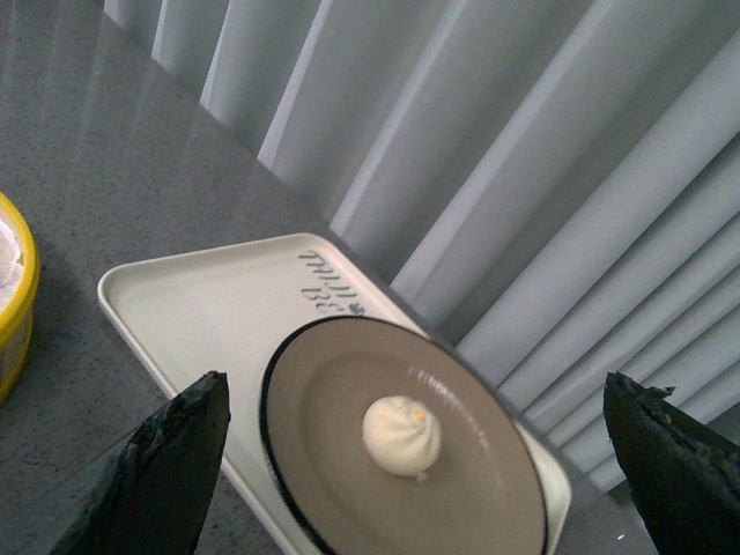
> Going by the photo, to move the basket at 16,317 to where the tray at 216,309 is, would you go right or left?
Right
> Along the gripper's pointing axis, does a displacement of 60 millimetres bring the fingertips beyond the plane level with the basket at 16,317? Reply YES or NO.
NO
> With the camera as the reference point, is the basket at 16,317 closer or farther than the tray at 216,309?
Closer
